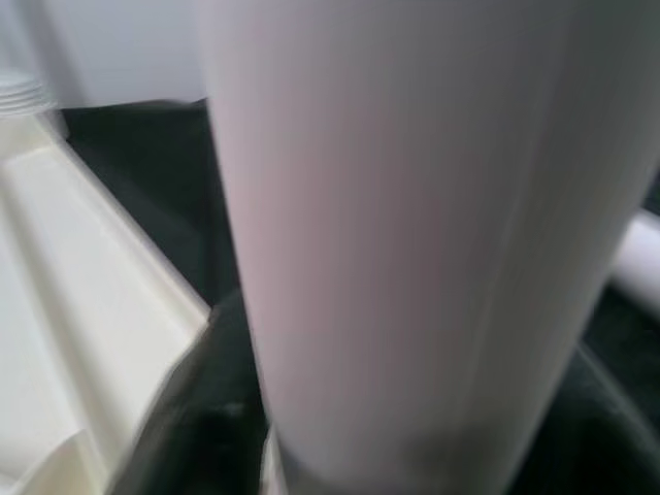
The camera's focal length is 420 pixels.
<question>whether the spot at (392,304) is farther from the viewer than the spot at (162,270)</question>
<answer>no</answer>
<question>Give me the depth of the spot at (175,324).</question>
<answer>roughly 17.8 centimetres</answer>
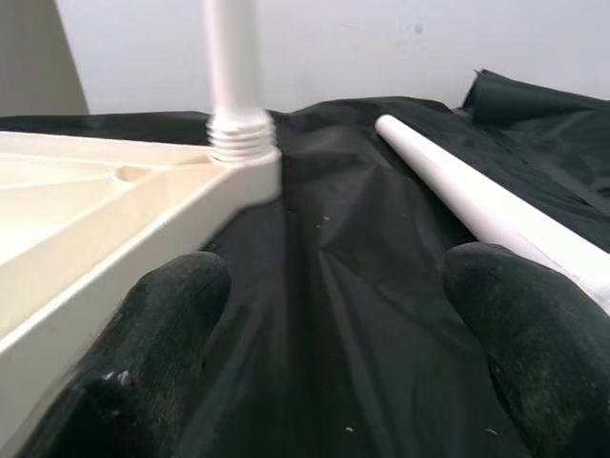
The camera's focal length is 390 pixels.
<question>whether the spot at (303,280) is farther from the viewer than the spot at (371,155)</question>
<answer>no</answer>
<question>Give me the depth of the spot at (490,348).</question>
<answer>roughly 8.1 centimetres</answer>
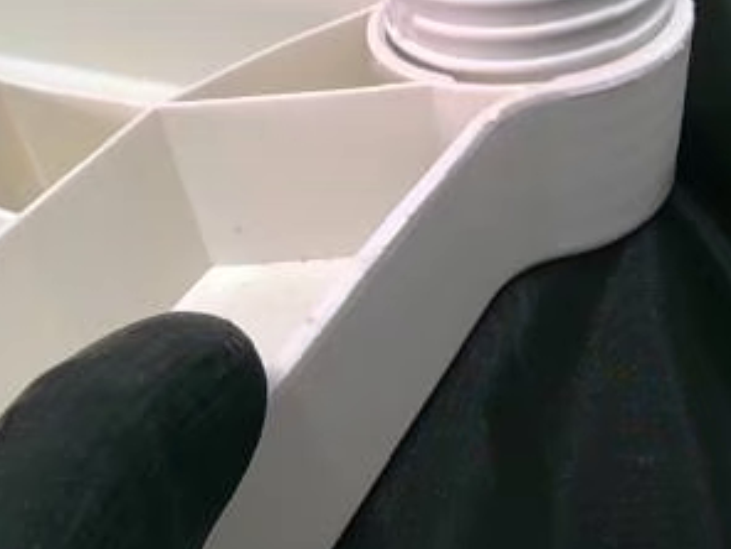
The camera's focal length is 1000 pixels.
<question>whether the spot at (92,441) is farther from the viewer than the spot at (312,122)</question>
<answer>no</answer>
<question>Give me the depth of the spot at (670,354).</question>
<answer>roughly 15.9 centimetres</answer>
